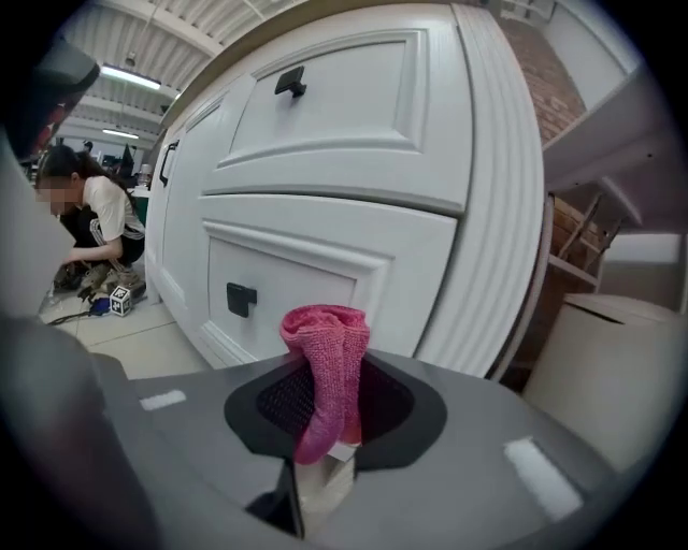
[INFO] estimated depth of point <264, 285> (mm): 143
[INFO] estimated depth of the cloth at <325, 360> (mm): 82
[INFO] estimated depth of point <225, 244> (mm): 164
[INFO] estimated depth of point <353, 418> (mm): 88
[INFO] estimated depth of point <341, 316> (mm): 98
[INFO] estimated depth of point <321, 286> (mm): 119
